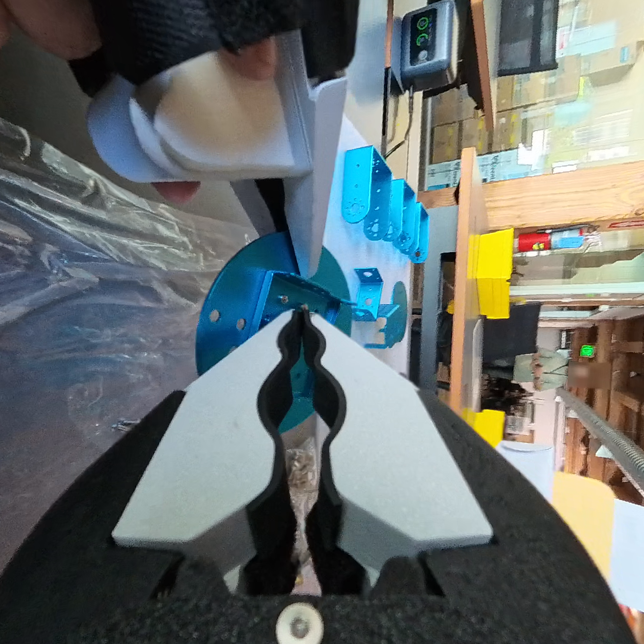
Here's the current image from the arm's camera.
From the viewpoint of this photo, the point at [409, 177] is 584 mm away.
The point at [189, 309] sits 196 mm from the camera.
Of the pair the point at [457, 93] and the point at [138, 500], the one farther out is the point at [457, 93].
The point at [165, 34] is at a depth of 82 mm.
The estimated depth of the point at [228, 16] from the camera is 84 mm.
The range from the camera to the point at [326, 458] is 78 mm.
